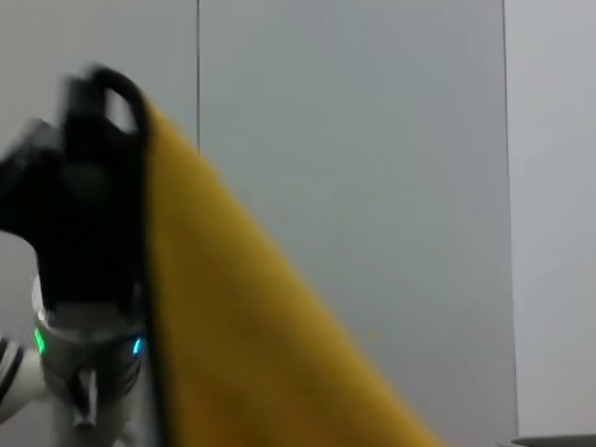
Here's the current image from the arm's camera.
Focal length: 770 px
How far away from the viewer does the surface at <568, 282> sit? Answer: 87.9 cm
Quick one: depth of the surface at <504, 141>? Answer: 100.1 cm
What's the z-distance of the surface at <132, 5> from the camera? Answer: 83.6 cm
